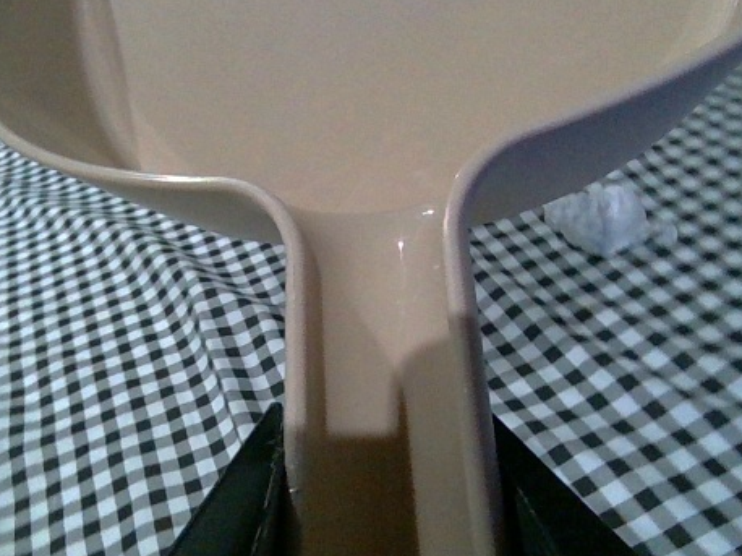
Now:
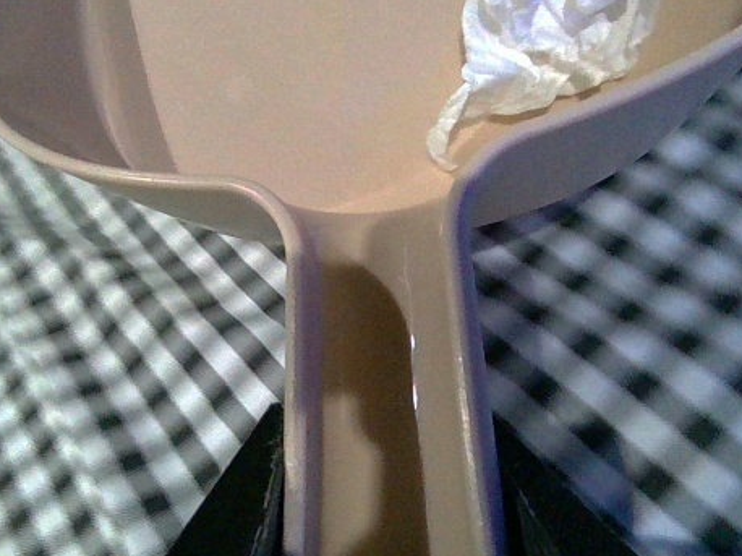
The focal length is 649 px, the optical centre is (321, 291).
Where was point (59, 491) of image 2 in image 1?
[214, 450]
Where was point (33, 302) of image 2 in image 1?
[220, 334]
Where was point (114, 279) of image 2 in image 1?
[277, 335]
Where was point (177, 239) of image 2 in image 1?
hidden
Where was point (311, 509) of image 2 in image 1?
moved
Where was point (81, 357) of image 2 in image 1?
[246, 376]
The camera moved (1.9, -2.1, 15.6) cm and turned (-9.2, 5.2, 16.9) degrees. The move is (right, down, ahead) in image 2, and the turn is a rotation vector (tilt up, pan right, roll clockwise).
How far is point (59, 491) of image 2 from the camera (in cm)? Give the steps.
Same point in image 1: (214, 450)
Lens distortion: small
Corrected for the turn = (214, 450) rotated by (9.2, -5.2, -16.9) degrees = (193, 378)
Disparity in x = 193 − 59 = 134 px
Pixels from centre = 193 − 321 = -128 px
Depth = (focal length × move right − pixels from centre × move ahead) ÷ disparity = (649 × 1.9 − (-128) × 15.6) ÷ 134 = (1233.1 − (-1996.8)) ÷ 134 = 3229.9 ÷ 134 = 24.1 cm
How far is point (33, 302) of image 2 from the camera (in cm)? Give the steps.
Same point in image 1: (220, 334)
Lens distortion: small
Corrected for the turn = (220, 334) rotated by (9.2, -5.2, -16.9) degrees = (161, 268)
Disparity in x = 161 − 33 = 128 px
Pixels from centre = 161 − 321 = -160 px
Depth = (focal length × move right − pixels from centre × move ahead) ÷ disparity = (649 × 1.9 − (-160) × 15.6) ÷ 128 = (1233.1 − (-2496)) ÷ 128 = 3729.1 ÷ 128 = 29.1 cm
